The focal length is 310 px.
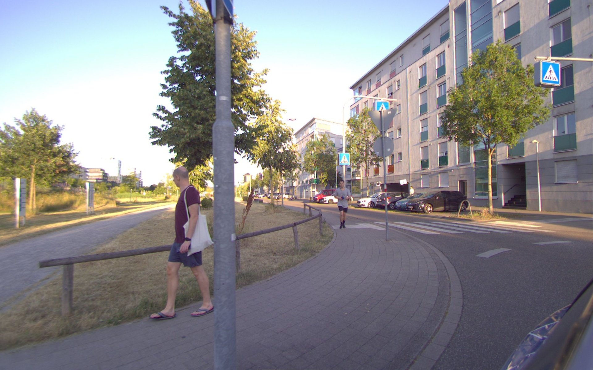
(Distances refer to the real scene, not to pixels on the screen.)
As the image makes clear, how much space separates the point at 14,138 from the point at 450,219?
2650 cm

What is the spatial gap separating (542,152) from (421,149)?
41.9 feet

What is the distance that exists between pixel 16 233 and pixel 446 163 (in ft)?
100

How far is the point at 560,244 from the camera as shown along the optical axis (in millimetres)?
7962

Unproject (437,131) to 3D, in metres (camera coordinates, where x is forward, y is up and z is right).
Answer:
(30.25, 4.79, 14.34)

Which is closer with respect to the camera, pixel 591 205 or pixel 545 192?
pixel 591 205

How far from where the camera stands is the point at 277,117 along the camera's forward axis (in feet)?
59.3

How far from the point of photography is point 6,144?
63.9ft

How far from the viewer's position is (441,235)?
375 inches

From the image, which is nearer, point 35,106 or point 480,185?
point 35,106

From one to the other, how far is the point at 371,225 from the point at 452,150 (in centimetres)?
2045

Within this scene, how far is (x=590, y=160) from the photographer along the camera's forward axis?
1774 cm

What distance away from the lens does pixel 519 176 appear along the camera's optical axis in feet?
76.7

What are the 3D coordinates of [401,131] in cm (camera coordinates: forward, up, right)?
(3650, 571, 1297)

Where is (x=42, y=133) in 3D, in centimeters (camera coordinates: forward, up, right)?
(1920, 287, -1567)

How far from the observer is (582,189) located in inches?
714

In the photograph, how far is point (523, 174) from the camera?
2346 cm

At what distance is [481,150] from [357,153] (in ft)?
34.5

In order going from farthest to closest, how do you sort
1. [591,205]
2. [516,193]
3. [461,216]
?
[516,193] → [591,205] → [461,216]

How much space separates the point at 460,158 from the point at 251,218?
21.6 meters

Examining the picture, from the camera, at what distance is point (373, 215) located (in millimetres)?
17694

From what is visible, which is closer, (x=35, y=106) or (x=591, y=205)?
(x=591, y=205)

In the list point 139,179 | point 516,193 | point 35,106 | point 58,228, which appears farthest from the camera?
point 139,179
